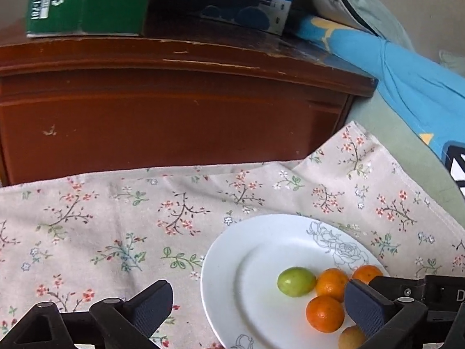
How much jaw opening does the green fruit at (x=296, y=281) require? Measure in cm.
3.5 centimeters or so.
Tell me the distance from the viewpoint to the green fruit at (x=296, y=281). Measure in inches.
Estimated at 10.4 inches.
